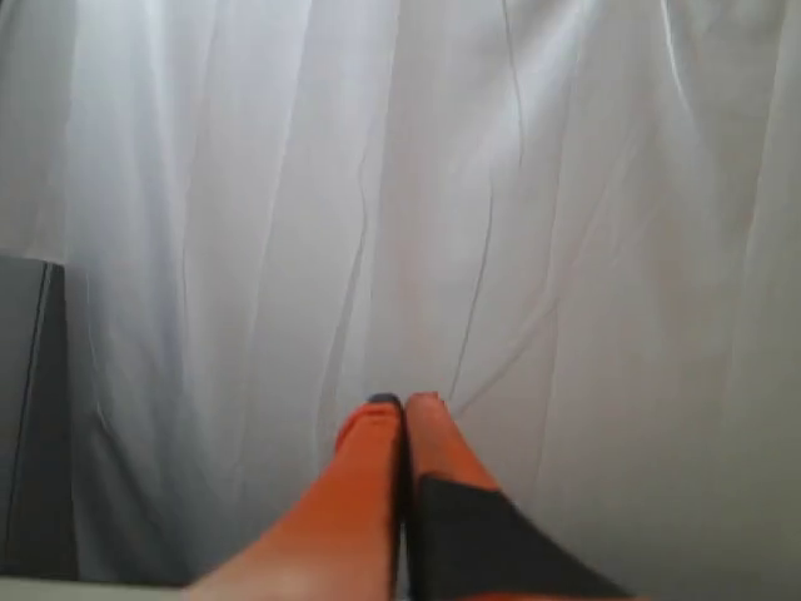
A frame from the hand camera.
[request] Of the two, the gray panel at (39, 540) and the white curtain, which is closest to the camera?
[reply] white curtain
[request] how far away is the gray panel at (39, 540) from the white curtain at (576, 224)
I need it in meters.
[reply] 0.923
